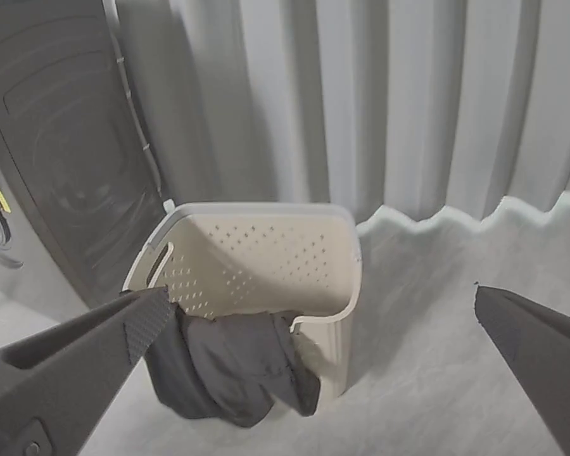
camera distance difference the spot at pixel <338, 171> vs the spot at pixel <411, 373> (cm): 28
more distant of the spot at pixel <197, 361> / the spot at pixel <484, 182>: spot at pixel <484, 182>
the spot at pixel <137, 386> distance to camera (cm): 78
